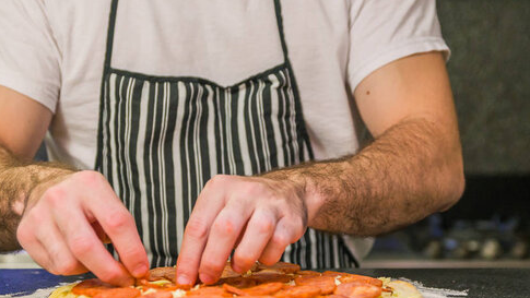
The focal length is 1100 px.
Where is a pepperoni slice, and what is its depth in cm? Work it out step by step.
Position in the image: (259, 289)
Edge pixels: (226, 289), (285, 285)
Apparent span = √((285 - 226)² + (289 - 285)²) = 59 px
Actual span ≈ 5.0 cm
Depth = focal length × actual span / apparent span = 1100 × 5.0 / 59 = 93.2 cm
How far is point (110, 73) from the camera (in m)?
1.23
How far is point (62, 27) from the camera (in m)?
1.24
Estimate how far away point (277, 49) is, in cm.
125.2
